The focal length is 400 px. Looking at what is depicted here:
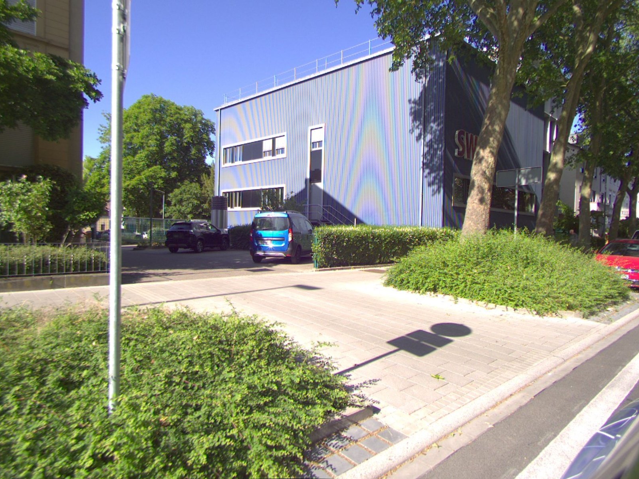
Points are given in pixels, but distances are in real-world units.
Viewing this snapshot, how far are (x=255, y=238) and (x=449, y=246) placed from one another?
668 cm

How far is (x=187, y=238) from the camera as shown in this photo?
19.3m

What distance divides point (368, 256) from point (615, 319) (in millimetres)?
7150

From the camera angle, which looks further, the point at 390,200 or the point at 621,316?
the point at 390,200

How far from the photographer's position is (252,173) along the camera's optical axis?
3379 centimetres

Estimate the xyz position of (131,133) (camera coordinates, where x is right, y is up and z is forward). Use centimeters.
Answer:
(-114, 62, 232)

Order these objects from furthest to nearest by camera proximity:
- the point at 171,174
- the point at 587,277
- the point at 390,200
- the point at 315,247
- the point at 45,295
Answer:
the point at 171,174, the point at 390,200, the point at 315,247, the point at 587,277, the point at 45,295

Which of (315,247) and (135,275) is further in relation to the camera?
(315,247)

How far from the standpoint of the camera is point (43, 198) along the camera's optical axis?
778 centimetres

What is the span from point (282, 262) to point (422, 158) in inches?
526

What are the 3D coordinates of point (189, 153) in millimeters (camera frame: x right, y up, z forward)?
(-15811, 10050, 47052)

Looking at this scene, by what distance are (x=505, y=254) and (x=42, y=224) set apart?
11163 mm

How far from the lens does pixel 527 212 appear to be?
105 ft

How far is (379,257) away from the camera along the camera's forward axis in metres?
14.2

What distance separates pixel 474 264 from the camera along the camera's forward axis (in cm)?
886

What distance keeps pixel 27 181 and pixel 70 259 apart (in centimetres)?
209

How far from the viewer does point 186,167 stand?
1853 inches

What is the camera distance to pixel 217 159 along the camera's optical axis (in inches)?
1464

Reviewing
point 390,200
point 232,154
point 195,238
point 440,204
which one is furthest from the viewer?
point 232,154

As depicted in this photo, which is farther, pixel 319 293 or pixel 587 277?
pixel 587 277

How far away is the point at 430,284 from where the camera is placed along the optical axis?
9.05 meters

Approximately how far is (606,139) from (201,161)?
39.9m

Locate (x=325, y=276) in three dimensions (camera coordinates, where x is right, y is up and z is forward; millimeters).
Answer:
(156, -938, 10591)
